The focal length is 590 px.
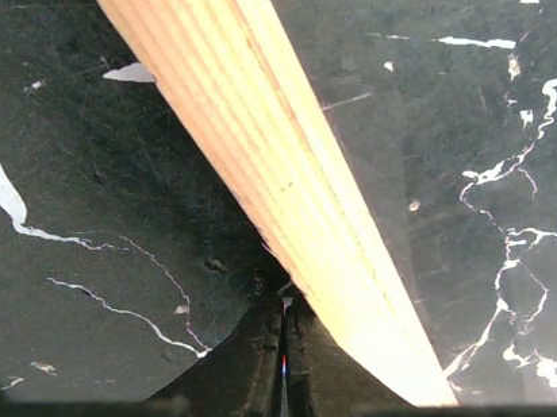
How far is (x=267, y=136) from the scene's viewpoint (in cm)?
9.9

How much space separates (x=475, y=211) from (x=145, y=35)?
0.306ft

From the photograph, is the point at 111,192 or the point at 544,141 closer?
the point at 111,192

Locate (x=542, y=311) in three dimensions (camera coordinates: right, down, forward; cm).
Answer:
(8.6, 3.3, 18.6)

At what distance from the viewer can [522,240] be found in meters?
0.158

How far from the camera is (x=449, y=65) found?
0.379 feet

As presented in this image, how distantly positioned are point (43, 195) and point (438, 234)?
9.3 centimetres

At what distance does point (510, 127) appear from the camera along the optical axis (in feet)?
0.426

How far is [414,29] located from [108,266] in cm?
7.9

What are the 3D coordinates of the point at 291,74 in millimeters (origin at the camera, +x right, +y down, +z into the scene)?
(2, -23, 103)

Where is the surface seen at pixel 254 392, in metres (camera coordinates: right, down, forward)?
(-0.003, 0.026, 0.082)

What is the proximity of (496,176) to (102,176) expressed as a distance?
0.295 feet

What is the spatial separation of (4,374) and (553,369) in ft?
0.612

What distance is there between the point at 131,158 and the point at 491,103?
0.247 ft

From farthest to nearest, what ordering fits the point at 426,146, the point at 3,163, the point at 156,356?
the point at 156,356
the point at 426,146
the point at 3,163

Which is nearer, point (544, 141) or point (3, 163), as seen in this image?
point (3, 163)

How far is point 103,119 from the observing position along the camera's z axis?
0.104 meters

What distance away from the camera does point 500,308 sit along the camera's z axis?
178mm

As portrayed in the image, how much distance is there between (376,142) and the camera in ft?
0.403

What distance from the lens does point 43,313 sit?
5.18 inches

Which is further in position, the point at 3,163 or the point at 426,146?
the point at 426,146

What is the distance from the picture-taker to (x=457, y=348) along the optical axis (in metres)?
0.187

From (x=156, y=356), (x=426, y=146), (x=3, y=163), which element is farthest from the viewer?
(x=156, y=356)
